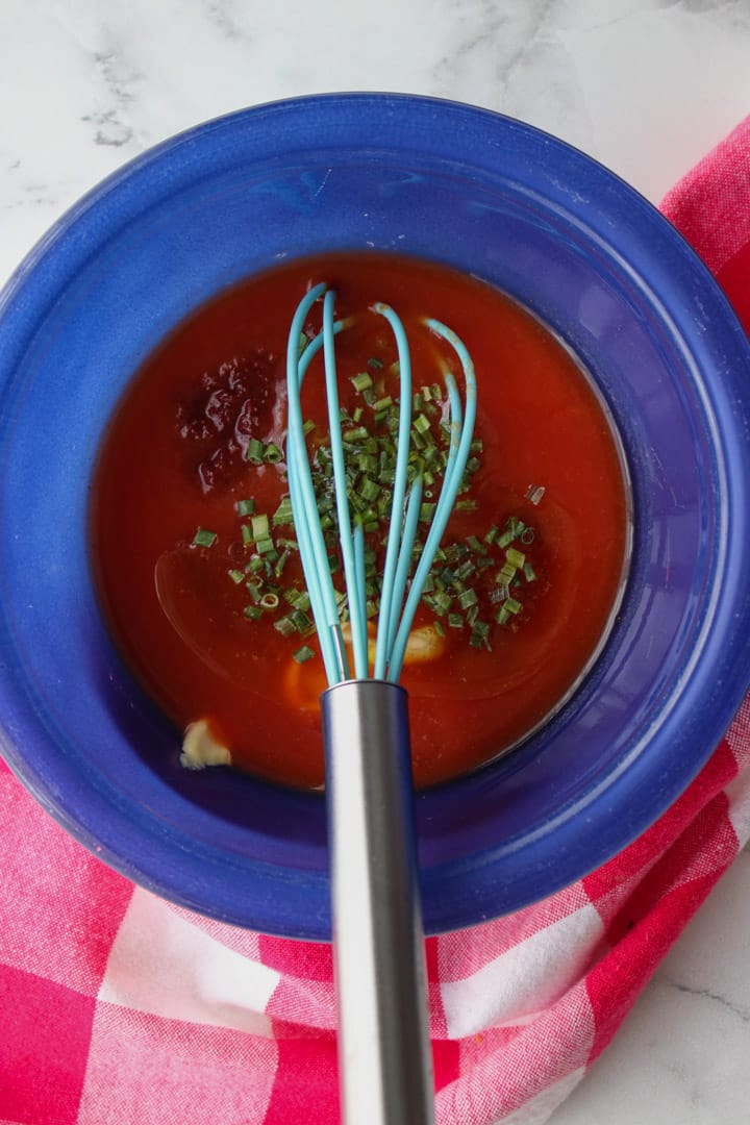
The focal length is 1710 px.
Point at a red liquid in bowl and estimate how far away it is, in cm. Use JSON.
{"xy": [213, 475], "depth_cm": 44.5}
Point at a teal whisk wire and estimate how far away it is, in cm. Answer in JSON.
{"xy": [401, 500], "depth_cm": 42.0}
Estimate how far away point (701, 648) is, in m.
0.41
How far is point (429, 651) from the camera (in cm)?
44.5
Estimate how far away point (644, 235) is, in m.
0.41
